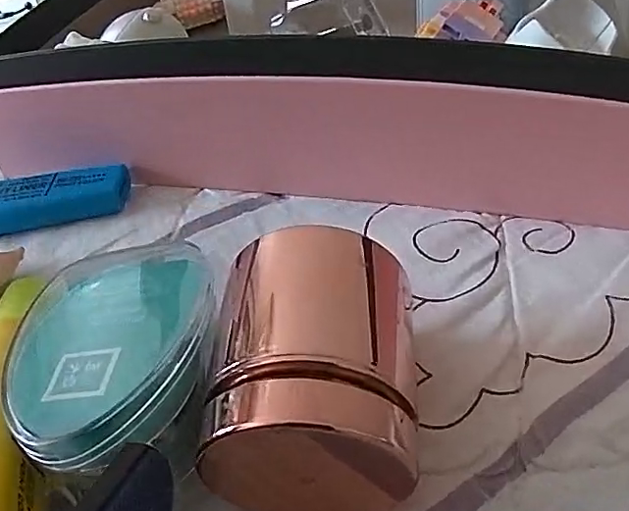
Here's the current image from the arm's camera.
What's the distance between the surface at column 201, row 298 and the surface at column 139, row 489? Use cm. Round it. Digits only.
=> 6
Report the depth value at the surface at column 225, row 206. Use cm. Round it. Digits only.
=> 21
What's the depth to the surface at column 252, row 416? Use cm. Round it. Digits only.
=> 11
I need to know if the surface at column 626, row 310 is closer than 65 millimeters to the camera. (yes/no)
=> no
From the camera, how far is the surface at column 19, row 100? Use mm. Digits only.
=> 219
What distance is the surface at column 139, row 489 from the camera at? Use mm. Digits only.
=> 96
